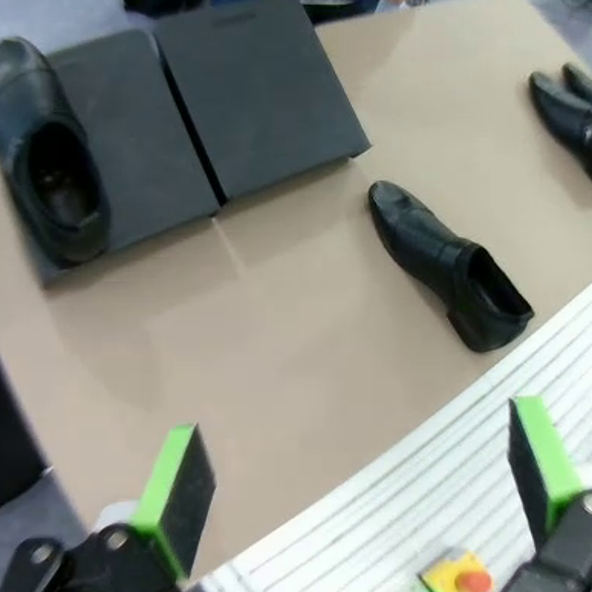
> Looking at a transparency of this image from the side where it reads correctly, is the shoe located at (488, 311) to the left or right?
right
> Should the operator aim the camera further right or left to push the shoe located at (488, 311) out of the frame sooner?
left
